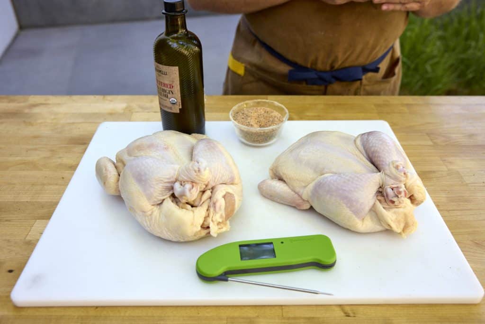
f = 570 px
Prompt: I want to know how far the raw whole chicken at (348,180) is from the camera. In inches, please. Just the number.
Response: 26.2

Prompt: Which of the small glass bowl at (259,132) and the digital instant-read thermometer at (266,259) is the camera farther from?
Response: small glass bowl

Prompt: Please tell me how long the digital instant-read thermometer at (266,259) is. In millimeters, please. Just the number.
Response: 157

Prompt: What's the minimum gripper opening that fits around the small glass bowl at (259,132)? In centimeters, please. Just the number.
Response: 7.9

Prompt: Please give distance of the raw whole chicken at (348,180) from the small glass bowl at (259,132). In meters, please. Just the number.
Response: 0.184

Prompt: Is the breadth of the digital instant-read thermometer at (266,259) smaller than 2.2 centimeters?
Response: nope

